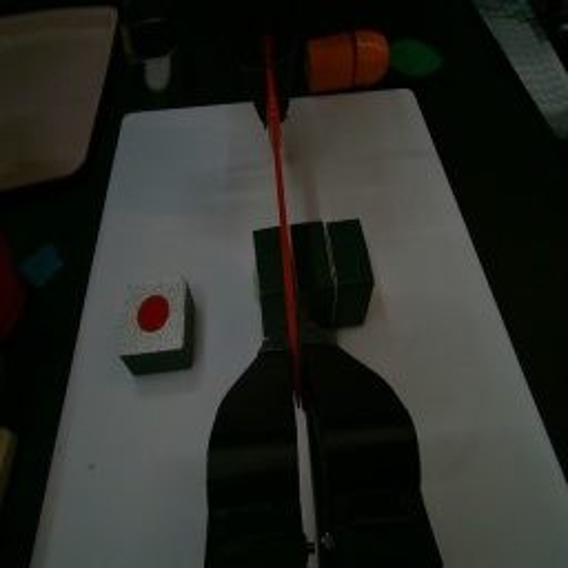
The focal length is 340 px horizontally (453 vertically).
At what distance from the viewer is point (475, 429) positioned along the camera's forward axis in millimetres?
182

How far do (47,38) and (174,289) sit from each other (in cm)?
32.7

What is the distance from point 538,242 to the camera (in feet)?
0.781

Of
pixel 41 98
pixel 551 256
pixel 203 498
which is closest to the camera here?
pixel 203 498

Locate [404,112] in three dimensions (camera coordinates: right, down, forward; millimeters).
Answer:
(106, -116, 304)

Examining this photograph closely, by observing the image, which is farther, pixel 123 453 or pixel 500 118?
pixel 500 118

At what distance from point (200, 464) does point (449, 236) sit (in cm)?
19.8

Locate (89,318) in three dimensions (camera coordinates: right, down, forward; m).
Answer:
(-0.127, 0.016, 0.221)

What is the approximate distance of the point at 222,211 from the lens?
0.255m

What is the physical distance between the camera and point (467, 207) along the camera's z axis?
0.254 m

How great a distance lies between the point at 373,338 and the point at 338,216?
79 millimetres

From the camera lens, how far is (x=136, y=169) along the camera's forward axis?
0.917 ft

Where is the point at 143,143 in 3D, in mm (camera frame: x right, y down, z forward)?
(-123, -92, 293)

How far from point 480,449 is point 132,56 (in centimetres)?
36.8

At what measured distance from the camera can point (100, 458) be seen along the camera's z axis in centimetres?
18.2

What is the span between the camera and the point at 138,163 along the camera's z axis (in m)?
0.283

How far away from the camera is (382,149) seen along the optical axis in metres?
0.283

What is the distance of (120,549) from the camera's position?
16.2 centimetres

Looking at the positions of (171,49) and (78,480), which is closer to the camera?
(78,480)

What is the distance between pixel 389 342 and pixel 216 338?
10.5cm

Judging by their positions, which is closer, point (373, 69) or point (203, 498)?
point (203, 498)

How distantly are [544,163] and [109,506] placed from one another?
1.161ft

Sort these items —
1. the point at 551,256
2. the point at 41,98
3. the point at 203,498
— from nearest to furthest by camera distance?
the point at 203,498 < the point at 551,256 < the point at 41,98
